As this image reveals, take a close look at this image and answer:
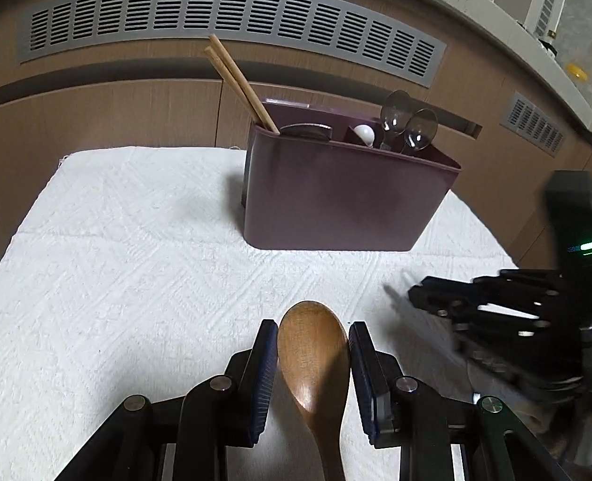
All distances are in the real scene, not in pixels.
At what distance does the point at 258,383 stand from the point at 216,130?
1.149 ft

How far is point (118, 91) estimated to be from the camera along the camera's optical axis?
0.920 ft

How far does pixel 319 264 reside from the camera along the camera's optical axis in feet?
0.816

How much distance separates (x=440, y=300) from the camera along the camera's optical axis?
0.183m

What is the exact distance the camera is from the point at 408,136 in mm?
259

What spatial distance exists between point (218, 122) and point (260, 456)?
0.362m

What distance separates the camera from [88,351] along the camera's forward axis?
142mm

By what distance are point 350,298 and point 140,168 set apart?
27.1 centimetres

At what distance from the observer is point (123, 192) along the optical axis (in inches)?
10.26

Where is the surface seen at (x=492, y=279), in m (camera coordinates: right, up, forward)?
(0.147, -0.028, 0.180)

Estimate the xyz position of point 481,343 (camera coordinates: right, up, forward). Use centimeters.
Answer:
(9.9, -5.5, 12.5)

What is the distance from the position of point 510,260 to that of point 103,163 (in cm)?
55.2

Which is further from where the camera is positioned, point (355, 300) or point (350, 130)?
point (350, 130)

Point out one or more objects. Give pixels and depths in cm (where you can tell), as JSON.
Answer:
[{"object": "white cloth", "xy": [123, 288], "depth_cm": 18.5}, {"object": "wooden spoon", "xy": [314, 358], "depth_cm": 11.1}, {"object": "purple utensil holder", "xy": [340, 198], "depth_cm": 22.3}, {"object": "counter", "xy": [579, 98]}, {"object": "white round-ended utensil", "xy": [364, 135], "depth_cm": 24.8}]

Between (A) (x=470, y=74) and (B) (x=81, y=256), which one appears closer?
(B) (x=81, y=256)

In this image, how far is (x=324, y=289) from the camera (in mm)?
229

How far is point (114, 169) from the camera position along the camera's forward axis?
0.947 ft

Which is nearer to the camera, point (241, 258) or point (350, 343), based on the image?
point (350, 343)
